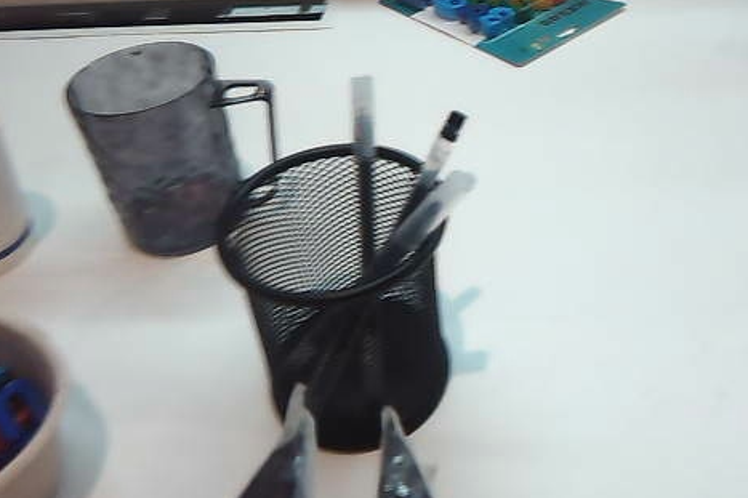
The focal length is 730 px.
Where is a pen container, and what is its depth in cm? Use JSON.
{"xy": [346, 332], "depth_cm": 26.7}
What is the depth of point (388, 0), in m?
0.664
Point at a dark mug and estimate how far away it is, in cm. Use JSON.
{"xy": [136, 141], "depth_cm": 36.6}
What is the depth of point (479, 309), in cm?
36.2
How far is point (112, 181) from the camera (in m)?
0.387
